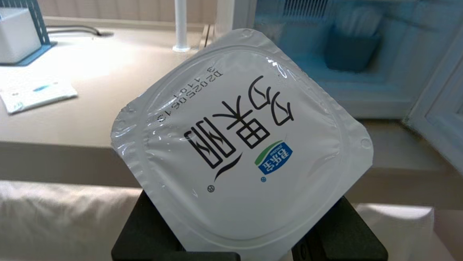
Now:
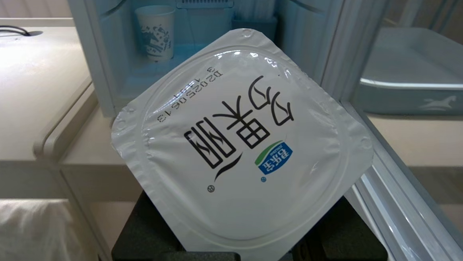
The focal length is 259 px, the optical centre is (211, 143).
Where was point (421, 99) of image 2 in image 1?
out of view
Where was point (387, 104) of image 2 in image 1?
out of view
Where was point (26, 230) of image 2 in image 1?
[102, 221]
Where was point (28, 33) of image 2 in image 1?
[100, 33]
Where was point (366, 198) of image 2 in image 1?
out of view
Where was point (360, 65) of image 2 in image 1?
out of view
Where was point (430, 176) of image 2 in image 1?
out of view
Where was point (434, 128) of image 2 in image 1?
out of view
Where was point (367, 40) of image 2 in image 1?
out of view
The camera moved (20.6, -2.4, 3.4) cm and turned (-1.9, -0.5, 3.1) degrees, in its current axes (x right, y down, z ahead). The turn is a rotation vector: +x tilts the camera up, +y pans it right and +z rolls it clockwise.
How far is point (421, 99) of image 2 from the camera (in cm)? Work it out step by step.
In image 1: out of view, so can't triangulate
Depth by eye ≈ 44.8 cm
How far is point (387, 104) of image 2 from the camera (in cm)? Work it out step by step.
In image 1: out of view, so can't triangulate
Depth by eye ≈ 45.9 cm
